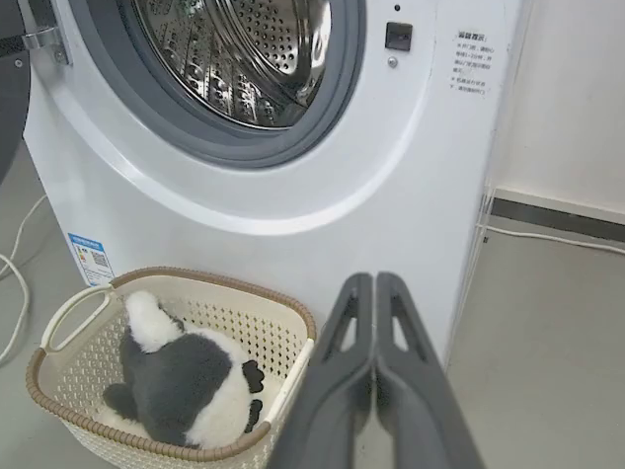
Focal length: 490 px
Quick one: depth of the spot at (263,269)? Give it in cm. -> The camera is 62.4 cm from the spot at (263,269).
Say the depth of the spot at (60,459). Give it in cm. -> Approximately 62.4 cm.
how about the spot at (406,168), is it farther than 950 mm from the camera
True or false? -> False
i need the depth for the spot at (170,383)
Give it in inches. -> About 22.5 in from the camera.
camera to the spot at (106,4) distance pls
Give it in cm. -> The depth is 56.5 cm.
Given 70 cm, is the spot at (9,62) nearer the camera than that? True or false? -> True
